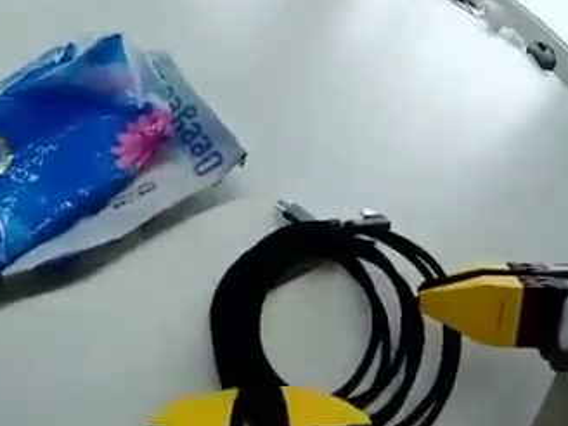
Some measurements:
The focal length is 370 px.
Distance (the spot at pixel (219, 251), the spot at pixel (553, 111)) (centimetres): 90
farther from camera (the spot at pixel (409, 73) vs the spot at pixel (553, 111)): spot at pixel (553, 111)
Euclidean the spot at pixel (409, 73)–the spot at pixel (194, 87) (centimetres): 27
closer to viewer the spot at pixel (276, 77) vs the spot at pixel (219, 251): spot at pixel (219, 251)
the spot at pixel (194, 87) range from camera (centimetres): 24
